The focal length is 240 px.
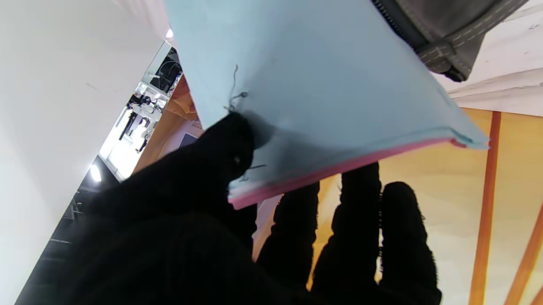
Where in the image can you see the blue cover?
(304, 70)

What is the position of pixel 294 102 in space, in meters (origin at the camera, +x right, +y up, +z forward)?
(0.011, 0.024, 0.117)

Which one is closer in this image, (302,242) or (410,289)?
(410,289)

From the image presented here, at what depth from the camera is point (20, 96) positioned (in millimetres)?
834

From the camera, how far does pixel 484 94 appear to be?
382mm

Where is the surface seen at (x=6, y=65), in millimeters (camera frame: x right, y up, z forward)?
(-880, 287, 770)

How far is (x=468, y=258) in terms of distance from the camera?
1.065 feet

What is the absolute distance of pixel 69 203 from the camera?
3.585 ft

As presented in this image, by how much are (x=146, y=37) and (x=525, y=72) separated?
4.086ft

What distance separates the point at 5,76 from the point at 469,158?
1.30m

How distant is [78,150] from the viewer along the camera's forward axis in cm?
105.7

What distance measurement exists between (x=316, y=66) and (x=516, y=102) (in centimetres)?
43.4

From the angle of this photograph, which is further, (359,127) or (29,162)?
(29,162)

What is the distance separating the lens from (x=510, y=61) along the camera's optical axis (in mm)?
315

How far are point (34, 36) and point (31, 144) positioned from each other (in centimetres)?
40.0

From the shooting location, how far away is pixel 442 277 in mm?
330

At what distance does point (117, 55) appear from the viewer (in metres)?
1.03

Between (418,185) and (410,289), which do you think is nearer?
(410,289)
